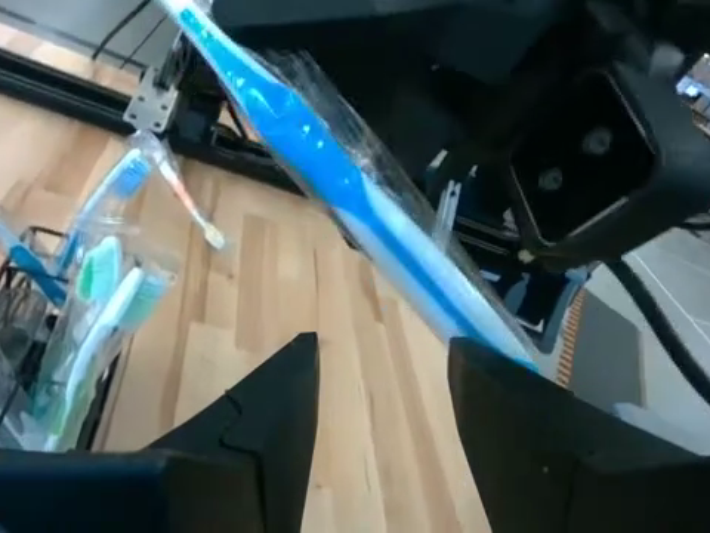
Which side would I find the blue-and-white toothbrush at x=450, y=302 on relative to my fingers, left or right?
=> right
